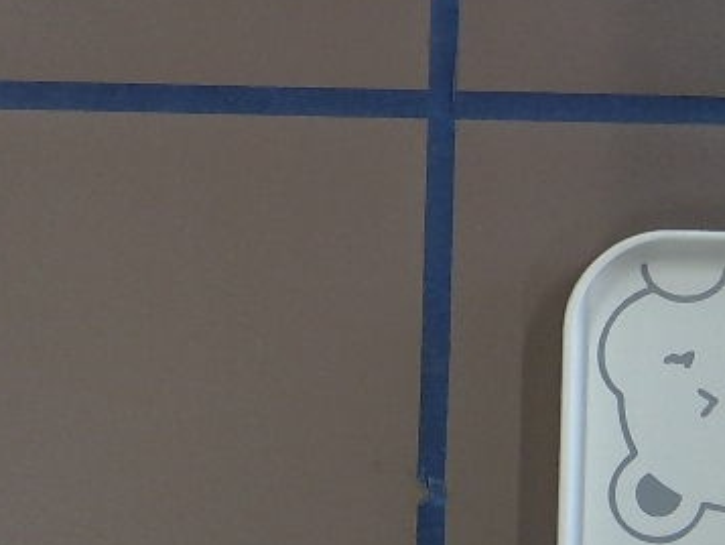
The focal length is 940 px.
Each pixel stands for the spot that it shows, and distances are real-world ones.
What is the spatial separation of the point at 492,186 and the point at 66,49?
0.510 ft

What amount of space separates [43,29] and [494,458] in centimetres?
21.7

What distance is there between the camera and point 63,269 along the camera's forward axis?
32.8 cm

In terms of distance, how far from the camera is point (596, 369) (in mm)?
334

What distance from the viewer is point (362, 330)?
0.333 m

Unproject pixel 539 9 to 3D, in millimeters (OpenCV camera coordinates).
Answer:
(61, -91, 333)

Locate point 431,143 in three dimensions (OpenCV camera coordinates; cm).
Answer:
(2.4, -4.5, 33.3)

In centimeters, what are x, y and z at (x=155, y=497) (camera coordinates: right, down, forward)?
(-7.3, 8.0, 33.1)

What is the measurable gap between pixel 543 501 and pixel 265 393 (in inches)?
4.18

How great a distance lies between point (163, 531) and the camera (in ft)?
1.086

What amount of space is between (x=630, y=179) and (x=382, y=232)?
0.292 feet

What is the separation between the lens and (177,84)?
0.329 m

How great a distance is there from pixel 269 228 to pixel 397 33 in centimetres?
8.1

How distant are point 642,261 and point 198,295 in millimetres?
156

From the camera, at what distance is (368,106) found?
1.088ft

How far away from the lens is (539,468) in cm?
33.6

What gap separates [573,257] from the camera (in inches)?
13.19

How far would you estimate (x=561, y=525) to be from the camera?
1.083ft
